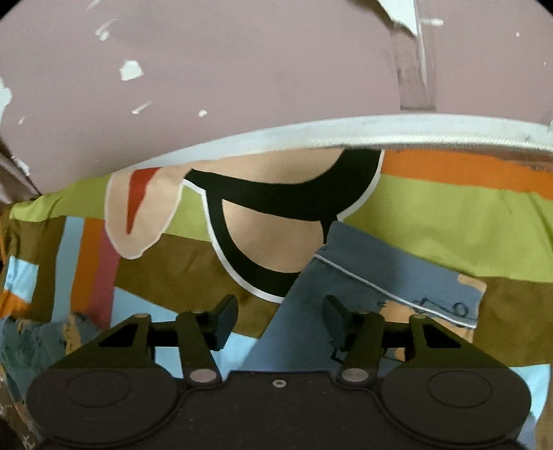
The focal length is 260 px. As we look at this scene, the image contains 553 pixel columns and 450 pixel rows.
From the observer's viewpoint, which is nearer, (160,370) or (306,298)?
(160,370)

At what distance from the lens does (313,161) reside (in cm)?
21.6

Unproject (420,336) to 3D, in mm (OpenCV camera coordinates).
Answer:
(45, 32, 72)

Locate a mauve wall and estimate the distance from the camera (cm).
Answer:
(242,87), 22.7 cm

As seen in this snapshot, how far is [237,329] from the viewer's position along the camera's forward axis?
181mm

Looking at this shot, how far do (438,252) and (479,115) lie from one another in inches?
8.10

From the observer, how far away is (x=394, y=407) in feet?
0.138

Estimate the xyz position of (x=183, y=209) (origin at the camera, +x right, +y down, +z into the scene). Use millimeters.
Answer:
(-92, -26, 226)

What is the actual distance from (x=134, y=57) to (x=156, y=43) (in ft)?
0.097

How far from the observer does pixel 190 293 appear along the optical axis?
7.79 inches

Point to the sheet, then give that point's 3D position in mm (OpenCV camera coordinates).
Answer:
[449,222], at (128, -13, 171)

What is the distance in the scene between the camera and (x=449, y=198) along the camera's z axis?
0.177 meters

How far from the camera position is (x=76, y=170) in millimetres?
316

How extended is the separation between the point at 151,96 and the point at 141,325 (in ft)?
0.835

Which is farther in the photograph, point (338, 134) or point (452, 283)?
point (338, 134)

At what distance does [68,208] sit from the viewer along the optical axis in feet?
0.841

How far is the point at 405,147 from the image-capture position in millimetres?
212

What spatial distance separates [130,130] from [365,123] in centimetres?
28.0

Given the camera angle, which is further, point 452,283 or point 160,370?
point 452,283
